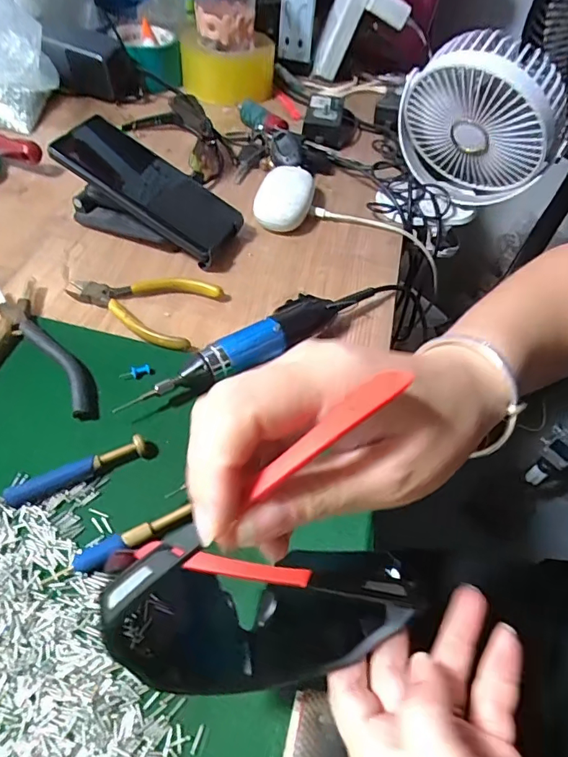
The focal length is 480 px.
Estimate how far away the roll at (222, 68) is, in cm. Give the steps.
Edges: (181, 67), (274, 67)
Actual span parallel to the image plane ~ 13.6 cm
Apparent span = 274 - 181 = 93 px
Depth = focal length * actual span / apparent span = 480 * 13.6 / 93 = 70.2 cm
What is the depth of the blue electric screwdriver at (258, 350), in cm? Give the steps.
Edges: (113, 412), (371, 288)
Actual span parallel to the image plane ~ 22.4 cm
Apparent span = sqrt((371 - 113)**2 + (412 - 288)**2) = 286 px
Depth = focal length * actual span / apparent span = 480 * 22.4 / 286 = 37.6 cm
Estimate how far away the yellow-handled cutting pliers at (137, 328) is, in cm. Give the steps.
Edges: (68, 294), (226, 294)
Actual span parallel to the image plane ~ 13.7 cm
Apparent span = 226 - 68 = 158 px
Depth = focal length * actual span / apparent span = 480 * 13.7 / 158 = 41.6 cm
